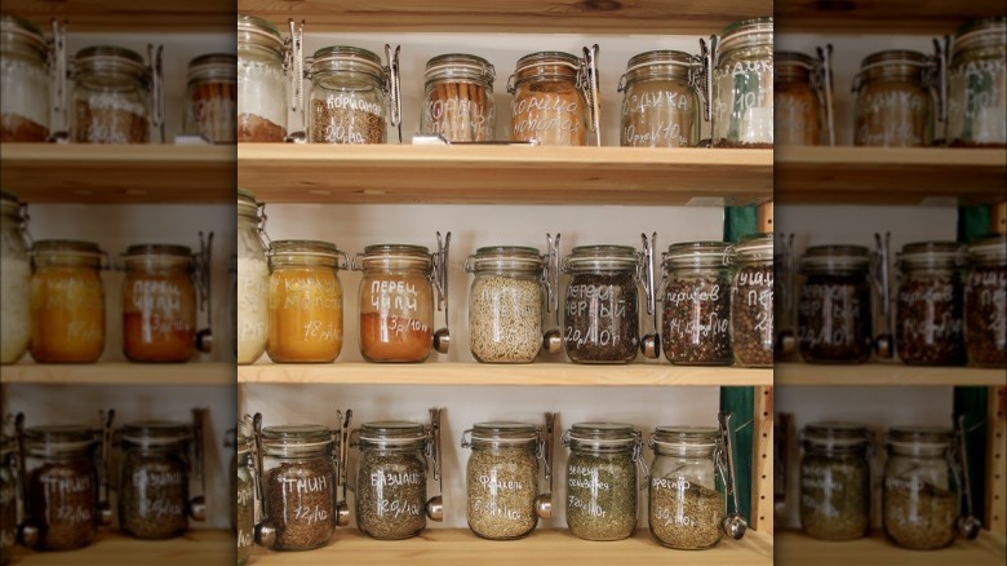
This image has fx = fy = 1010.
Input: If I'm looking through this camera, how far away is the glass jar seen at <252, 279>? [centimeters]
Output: Roughly 105 centimeters from the viewpoint.
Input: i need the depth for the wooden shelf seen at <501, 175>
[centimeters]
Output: Depth: 107 centimeters.
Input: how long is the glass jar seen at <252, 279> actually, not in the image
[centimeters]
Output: Approximately 18 centimeters.
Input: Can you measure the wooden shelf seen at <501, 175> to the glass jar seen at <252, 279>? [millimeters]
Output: 281 millimeters or so.
